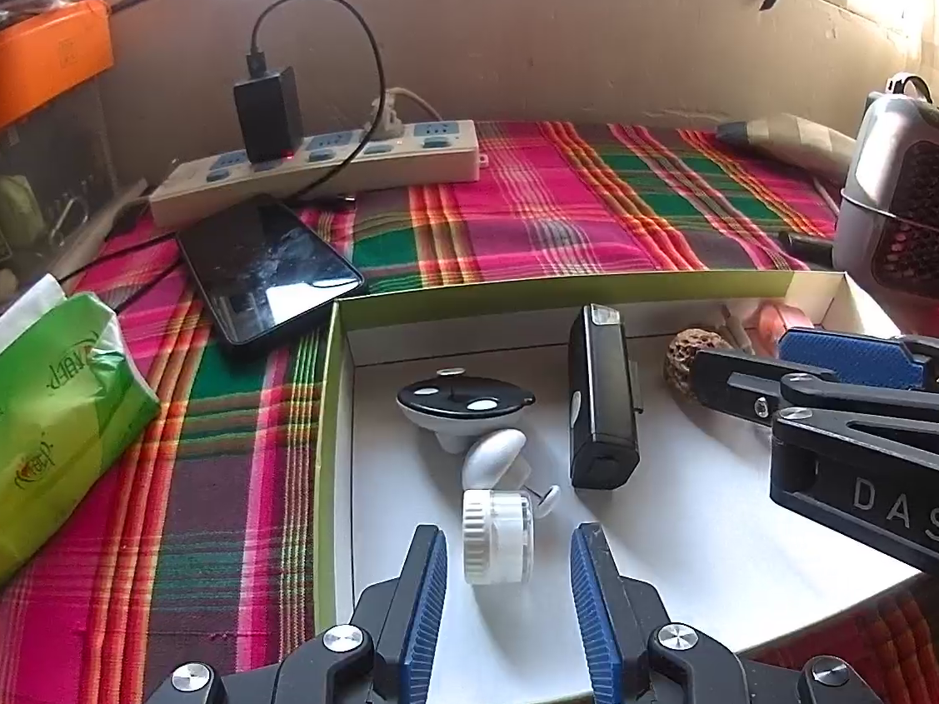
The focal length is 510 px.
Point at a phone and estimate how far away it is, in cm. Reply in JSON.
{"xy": [268, 280], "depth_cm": 24.0}
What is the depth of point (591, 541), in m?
0.110
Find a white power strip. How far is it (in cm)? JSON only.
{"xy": [431, 152], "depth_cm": 31.7}
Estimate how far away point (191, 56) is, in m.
0.333
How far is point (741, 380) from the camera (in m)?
0.133
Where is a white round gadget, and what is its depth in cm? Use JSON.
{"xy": [496, 521], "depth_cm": 13.6}
